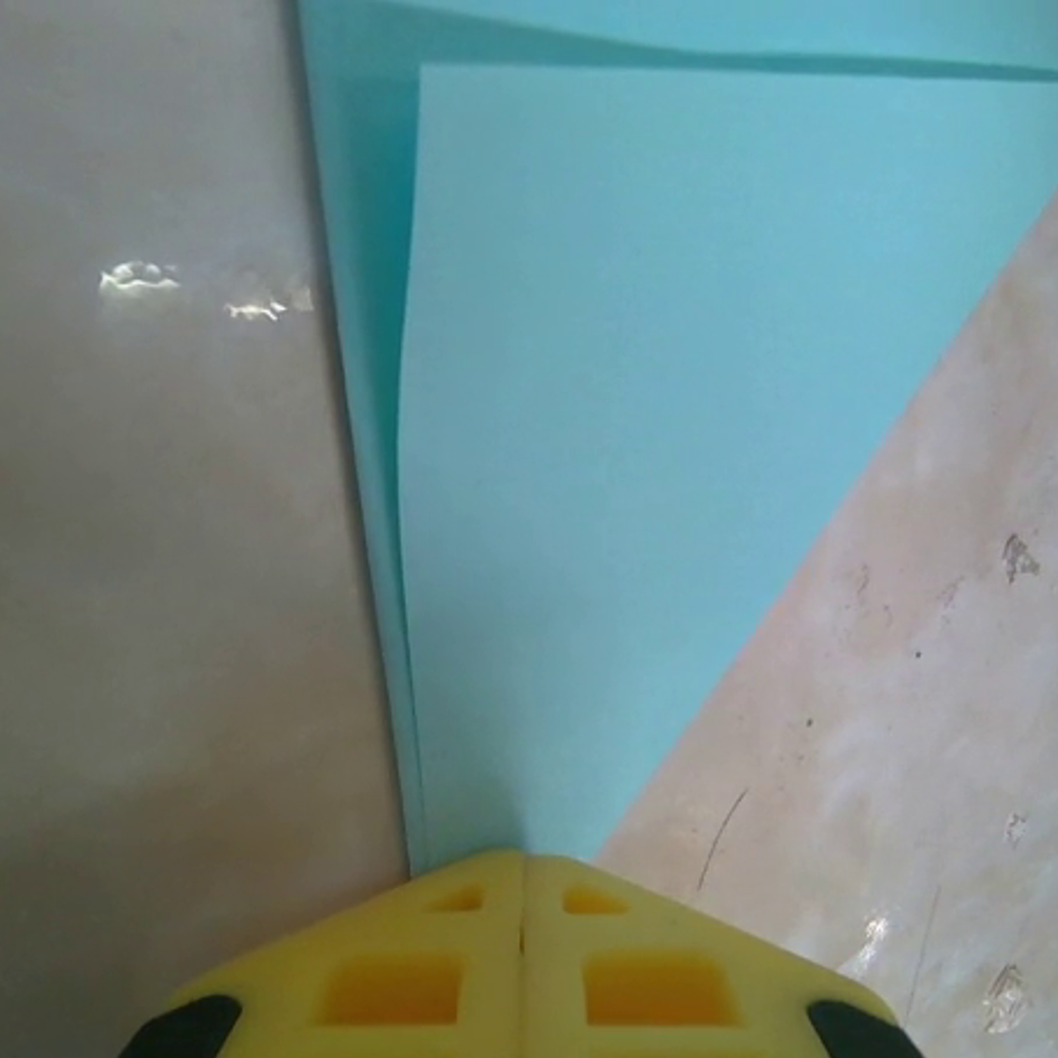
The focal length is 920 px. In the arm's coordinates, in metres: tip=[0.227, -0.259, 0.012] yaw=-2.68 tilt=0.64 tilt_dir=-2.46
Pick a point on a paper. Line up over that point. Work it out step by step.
Paper: at (679, 269)
Going straight down, the gripper lands at: (512, 890)
Gap right in the image: about 0.017 m
Gap up in the image: about 0.062 m
Image right, in the arm's axes = (cos(yaw), sin(yaw)) = (cos(-2.68), sin(-2.68)) = (-0.895, -0.445)
Image up, in the arm's axes = (-sin(yaw), cos(yaw)) = (0.445, -0.895)
Move = gap right * image right + gap up * image up = 0.017 * (-0.895, -0.445) + 0.062 * (0.445, -0.895) = (0.012, -0.063) m
Target = tip + move = (0.227, -0.259) + (0.012, -0.063) = (0.239, -0.322) m
Distance to move = sqrt(0.012^2 + (-0.063)^2) = 0.064 m
Lined up to begin with (within 0.02 m)? 0.064 >= 0.02, so no
